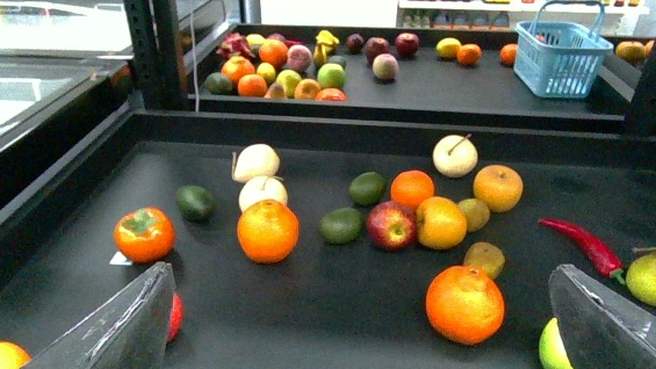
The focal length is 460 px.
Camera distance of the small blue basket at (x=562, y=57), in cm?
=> That's 152.2 centimeters.
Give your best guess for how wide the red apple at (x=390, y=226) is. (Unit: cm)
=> I'd put it at 8.2 centimeters.
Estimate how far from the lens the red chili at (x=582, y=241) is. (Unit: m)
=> 0.795 meters or so.
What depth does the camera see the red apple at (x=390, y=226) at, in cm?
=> I'd say 75.6 centimeters.
